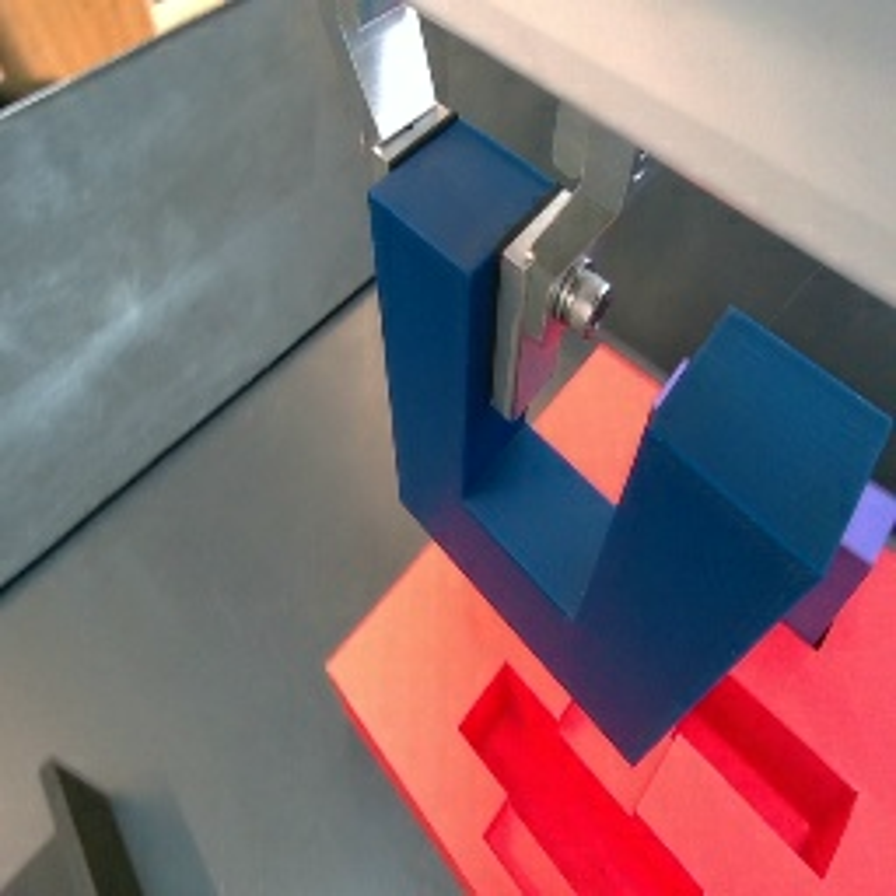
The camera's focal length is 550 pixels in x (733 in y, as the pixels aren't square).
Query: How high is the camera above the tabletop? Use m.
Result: The camera is at 0.309 meters.
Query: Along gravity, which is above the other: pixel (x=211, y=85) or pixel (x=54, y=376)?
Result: It's pixel (x=211, y=85).
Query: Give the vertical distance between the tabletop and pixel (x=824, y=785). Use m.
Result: It's 0.041 meters up.
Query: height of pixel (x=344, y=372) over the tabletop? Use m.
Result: It's 0.000 meters up.
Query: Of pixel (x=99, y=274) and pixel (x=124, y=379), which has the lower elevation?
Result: Pixel (x=124, y=379) is lower.
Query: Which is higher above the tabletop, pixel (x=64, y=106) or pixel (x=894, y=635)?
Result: Pixel (x=64, y=106) is higher.
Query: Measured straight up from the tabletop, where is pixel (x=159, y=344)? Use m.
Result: It's 0.040 meters up.
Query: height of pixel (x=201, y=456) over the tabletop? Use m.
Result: It's 0.000 meters up.
